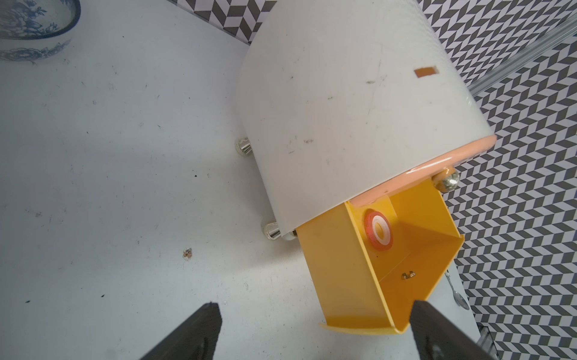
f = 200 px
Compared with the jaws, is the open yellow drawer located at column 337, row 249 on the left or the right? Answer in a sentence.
Relative to my fingers, the open yellow drawer located at column 337, row 249 is on my right.
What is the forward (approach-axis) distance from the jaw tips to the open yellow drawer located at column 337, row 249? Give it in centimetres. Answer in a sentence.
The fingertips would draw level with the open yellow drawer located at column 337, row 249 after a forward move of 6.4 cm.
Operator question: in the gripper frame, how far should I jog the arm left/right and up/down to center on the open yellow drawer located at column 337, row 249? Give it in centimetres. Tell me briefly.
You'd move 3.0 cm right and 2.8 cm down.
